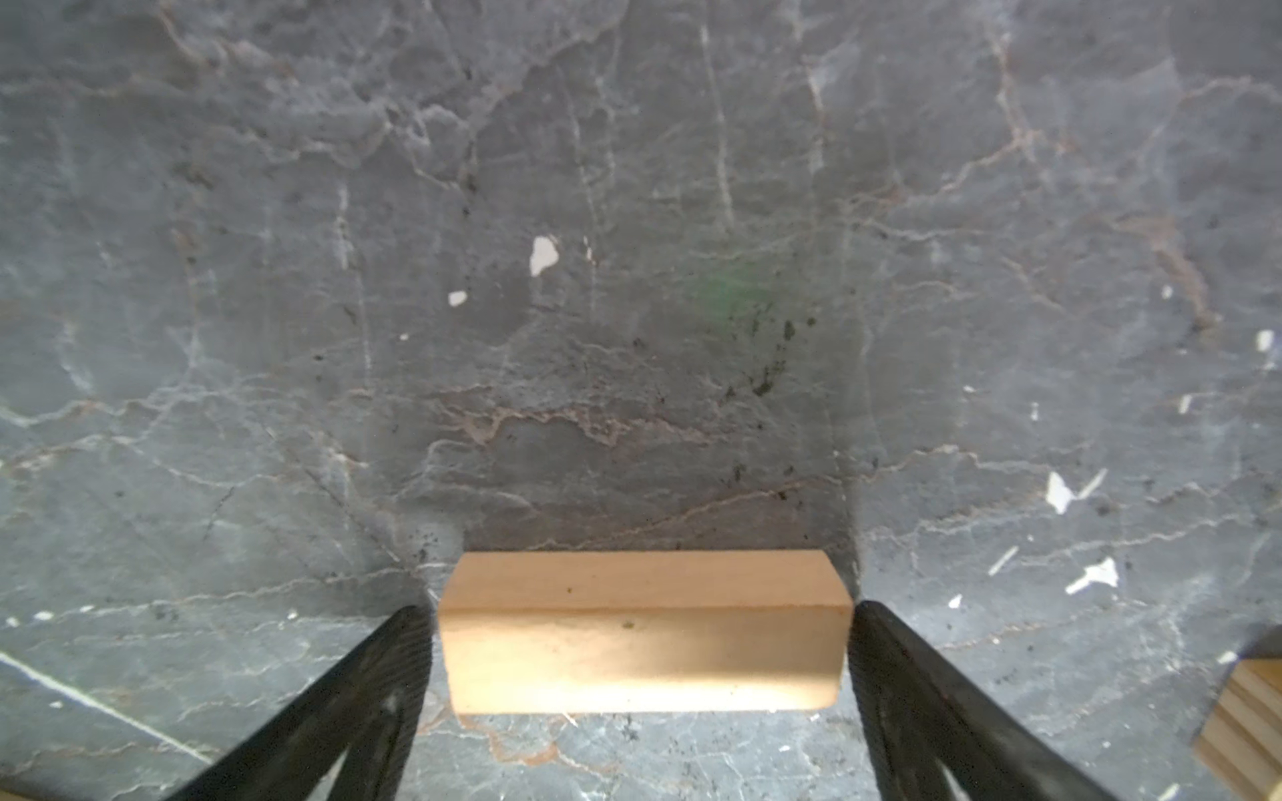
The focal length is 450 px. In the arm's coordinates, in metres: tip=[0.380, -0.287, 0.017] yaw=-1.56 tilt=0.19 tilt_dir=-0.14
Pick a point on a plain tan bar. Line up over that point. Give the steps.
Plain tan bar: pixel (643, 629)
Spot straight below the gripper: (636, 638)
Error right in the image: about 0.001 m
Error up in the image: about 0.011 m
Image right, in the arm's axes = (cos(yaw), sin(yaw)) = (cos(-1.56), sin(-1.56)) = (0.011, -1.000)
Image up, in the arm's axes = (-sin(yaw), cos(yaw)) = (1.000, 0.011)
Move = error right * image right + error up * image up = 0.001 * (0.011, -1.000) + 0.011 * (1.000, 0.011) = (0.011, -0.001) m
New position = tip + move = (0.380, -0.287) + (0.011, -0.001) = (0.391, -0.288) m
Distance to move = sqrt(0.011^2 + (-0.001)^2) = 0.011 m
Already lined up (within 0.02 m)? 0.011 < 0.02, so yes
